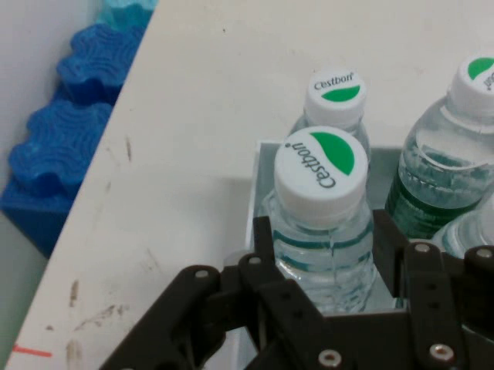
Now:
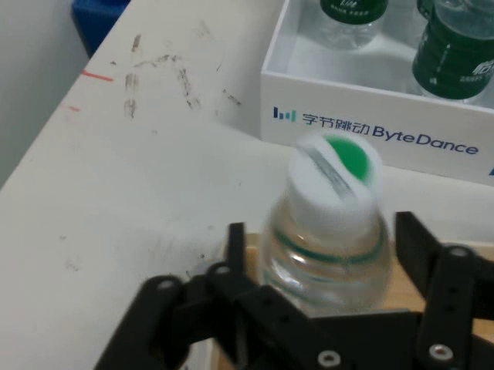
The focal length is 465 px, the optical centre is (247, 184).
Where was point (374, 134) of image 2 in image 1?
out of view
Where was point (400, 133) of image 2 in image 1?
out of view
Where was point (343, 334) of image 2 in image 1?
on the gripper
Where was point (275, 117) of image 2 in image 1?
out of view
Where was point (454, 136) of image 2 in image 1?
out of view
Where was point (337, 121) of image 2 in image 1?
out of view
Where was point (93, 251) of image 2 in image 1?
out of view
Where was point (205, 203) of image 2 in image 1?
out of view
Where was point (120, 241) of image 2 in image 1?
out of view
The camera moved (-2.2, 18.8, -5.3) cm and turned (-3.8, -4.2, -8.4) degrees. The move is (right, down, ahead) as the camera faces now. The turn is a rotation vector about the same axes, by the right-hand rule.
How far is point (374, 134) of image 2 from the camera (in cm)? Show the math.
In image 1: out of view, so can't triangulate
Depth by eye ≈ 35.1 cm
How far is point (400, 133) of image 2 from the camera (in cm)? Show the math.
In image 1: out of view, so can't triangulate
Depth by eye ≈ 34.5 cm
